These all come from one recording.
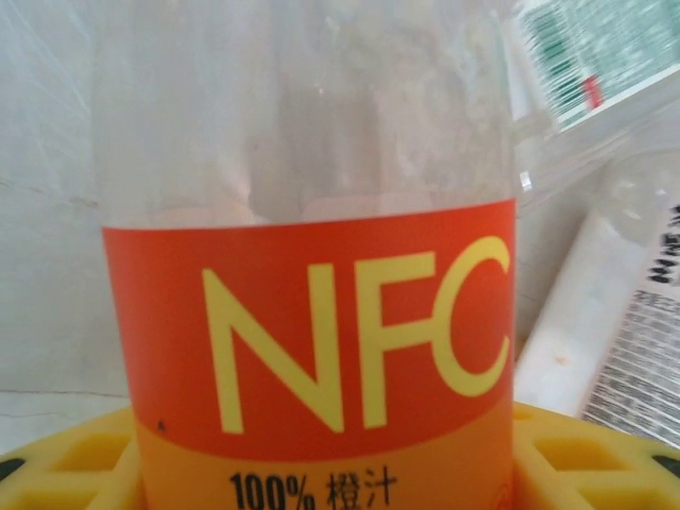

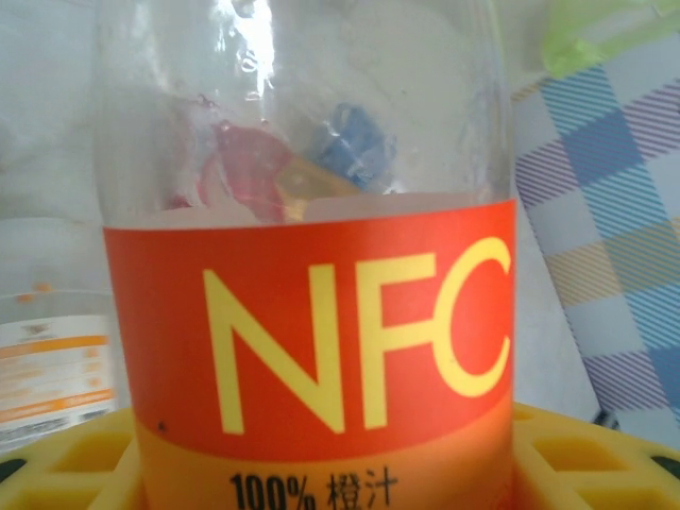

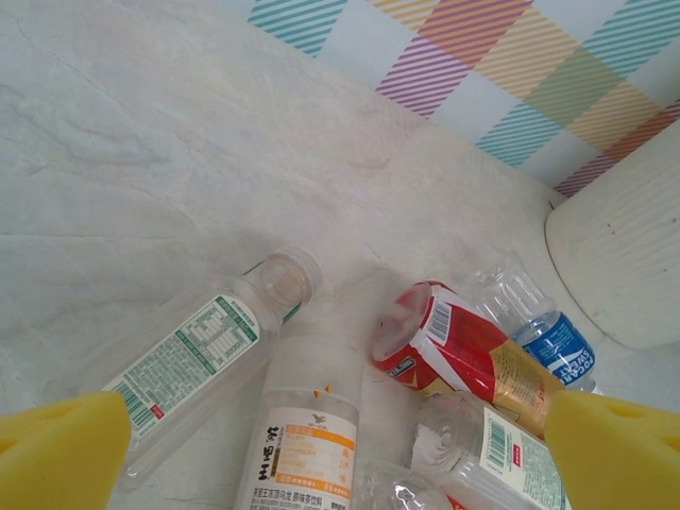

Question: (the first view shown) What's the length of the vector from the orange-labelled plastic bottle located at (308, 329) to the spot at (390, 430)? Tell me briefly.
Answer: They're about 0.6 inches apart.

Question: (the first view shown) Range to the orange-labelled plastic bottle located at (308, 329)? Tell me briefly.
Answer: 1.8 inches.

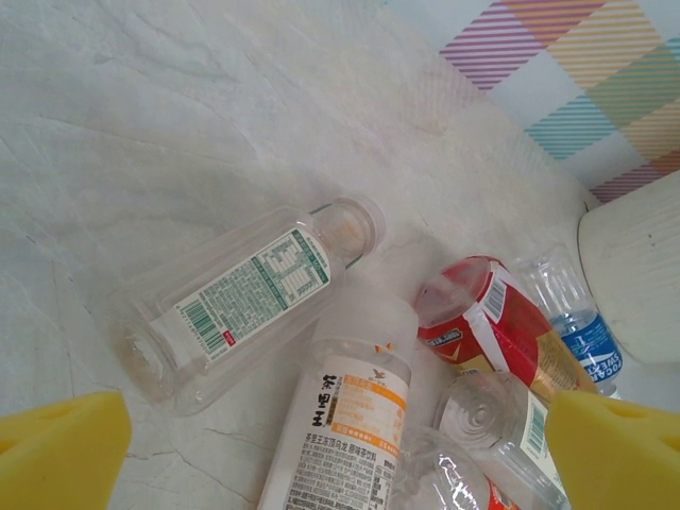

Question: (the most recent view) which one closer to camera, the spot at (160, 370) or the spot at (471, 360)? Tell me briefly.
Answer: Going with the spot at (160, 370).

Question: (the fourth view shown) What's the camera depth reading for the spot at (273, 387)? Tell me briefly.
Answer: Depth: 8.9 inches.

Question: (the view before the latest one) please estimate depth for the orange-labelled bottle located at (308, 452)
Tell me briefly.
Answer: Depth: 7.8 inches.

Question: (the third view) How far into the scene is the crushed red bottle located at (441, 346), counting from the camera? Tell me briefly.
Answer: 10.6 inches, roughly.

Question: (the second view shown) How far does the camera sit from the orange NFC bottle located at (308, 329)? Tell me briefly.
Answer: It's about 1.8 inches away.

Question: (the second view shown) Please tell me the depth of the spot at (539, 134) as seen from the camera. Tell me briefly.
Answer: The spot at (539, 134) sits about 27.0 inches away.

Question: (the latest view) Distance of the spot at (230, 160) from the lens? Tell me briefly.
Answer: Maybe 10.3 inches.

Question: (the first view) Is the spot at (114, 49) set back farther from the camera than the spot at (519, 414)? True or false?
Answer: True

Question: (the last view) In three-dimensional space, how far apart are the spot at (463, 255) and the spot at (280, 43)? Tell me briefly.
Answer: About 9.4 inches.

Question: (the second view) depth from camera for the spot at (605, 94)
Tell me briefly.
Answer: Depth: 24.2 inches.

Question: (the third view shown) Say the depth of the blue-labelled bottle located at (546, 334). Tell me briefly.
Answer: Close to 13.9 inches.

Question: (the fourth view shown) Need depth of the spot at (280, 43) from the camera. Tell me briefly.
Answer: That's 12.9 inches.

